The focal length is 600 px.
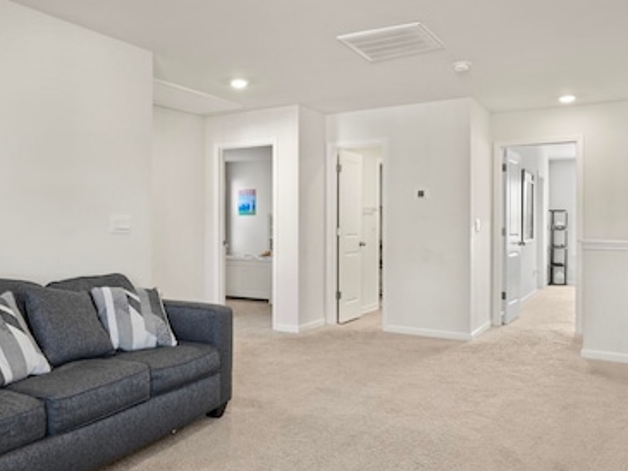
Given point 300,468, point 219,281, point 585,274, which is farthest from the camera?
point 219,281

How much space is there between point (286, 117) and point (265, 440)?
3.73m

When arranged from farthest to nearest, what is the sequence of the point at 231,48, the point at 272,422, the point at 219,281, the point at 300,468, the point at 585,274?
the point at 219,281 → the point at 585,274 → the point at 231,48 → the point at 272,422 → the point at 300,468

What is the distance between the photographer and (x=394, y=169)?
20.5 feet

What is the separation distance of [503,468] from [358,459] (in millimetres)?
667

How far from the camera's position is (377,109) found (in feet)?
20.8

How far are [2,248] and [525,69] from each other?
4.01 meters

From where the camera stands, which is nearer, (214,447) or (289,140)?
(214,447)

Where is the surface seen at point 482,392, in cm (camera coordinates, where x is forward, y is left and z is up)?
(412, -112, -105)

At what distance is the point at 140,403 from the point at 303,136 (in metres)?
3.91

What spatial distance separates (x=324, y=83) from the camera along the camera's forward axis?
5.16 m

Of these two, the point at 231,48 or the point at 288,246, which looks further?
the point at 288,246

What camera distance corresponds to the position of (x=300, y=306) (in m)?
6.10

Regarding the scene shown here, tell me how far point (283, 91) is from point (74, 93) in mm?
2239

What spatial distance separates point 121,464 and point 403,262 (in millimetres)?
3989

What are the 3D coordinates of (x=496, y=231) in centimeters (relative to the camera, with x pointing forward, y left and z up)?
(667, -196, 5)

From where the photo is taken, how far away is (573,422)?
3.59 m

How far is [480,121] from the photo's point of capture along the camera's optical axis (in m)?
6.23

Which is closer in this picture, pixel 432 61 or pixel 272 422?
pixel 272 422

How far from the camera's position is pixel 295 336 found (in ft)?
19.5

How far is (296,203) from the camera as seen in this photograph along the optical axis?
6.02m

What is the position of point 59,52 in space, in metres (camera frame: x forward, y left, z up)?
(3.50, 1.55, 1.12)

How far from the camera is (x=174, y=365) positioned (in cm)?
299
